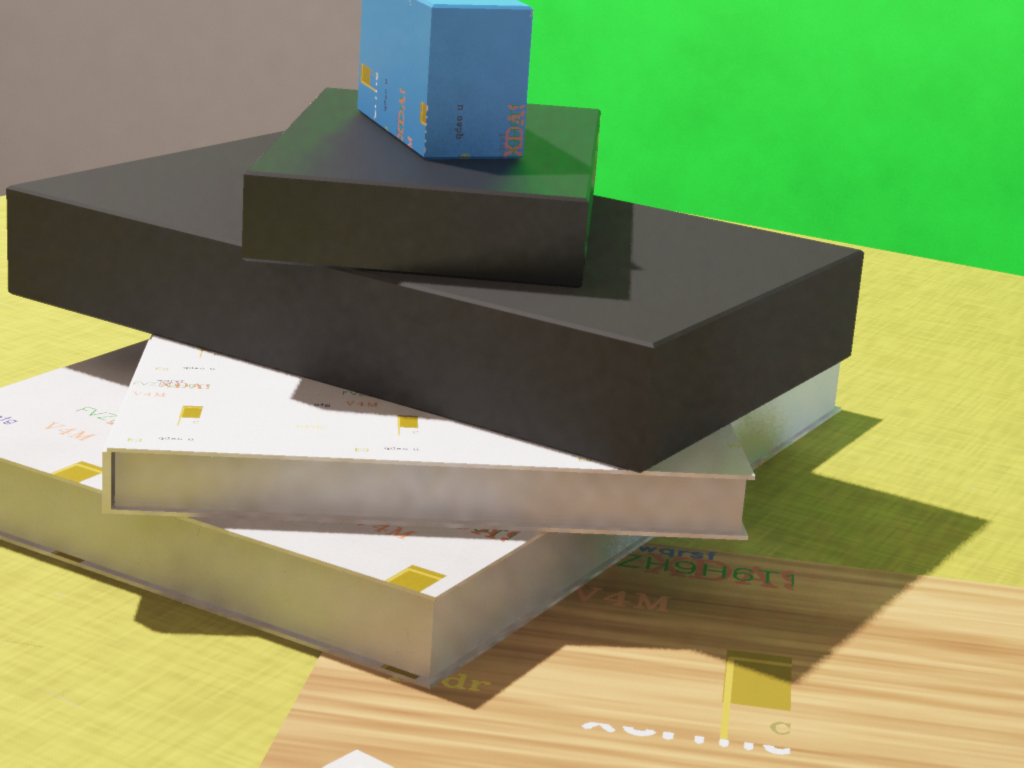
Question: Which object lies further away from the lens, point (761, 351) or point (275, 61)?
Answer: point (275, 61)

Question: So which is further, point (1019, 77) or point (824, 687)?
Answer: point (1019, 77)

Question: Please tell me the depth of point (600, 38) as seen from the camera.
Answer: 1.020 meters

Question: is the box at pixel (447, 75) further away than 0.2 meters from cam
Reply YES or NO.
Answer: YES

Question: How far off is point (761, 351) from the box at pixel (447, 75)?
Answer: 0.103 meters

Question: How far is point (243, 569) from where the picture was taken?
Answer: 0.430 meters

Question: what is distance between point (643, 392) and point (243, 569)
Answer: 0.097 meters

